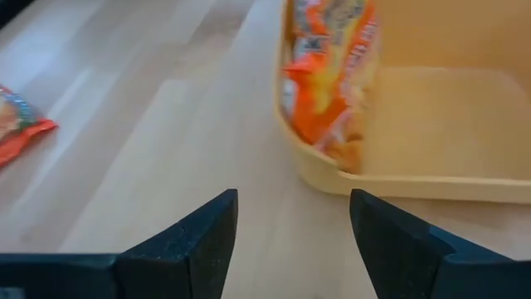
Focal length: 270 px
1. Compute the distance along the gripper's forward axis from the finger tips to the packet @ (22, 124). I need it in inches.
The fingertips would draw even with the packet @ (22, 124) after a forward move of 4.8 inches.
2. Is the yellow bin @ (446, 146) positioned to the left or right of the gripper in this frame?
With the gripper as reference, the yellow bin @ (446, 146) sits to the right.
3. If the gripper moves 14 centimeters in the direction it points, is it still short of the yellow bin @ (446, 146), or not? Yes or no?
No
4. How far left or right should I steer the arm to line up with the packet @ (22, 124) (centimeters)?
Measured sideways from the fingers, the position of the packet @ (22, 124) is 21.8 centimeters left.
